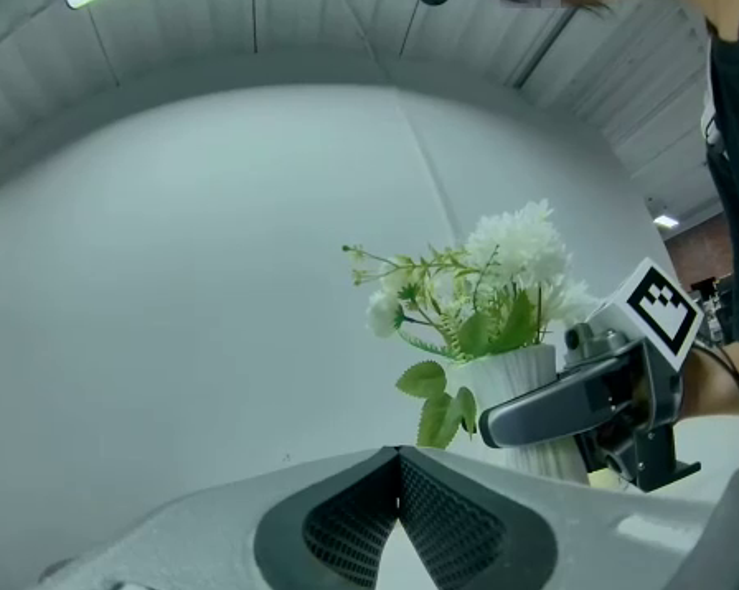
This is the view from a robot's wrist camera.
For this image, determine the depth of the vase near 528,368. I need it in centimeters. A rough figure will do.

14 cm

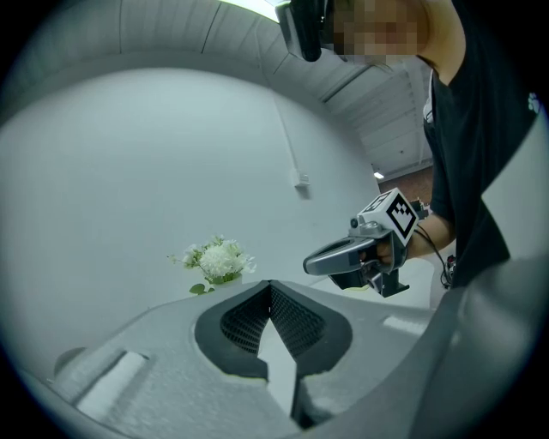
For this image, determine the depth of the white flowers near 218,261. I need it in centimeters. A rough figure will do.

21 cm

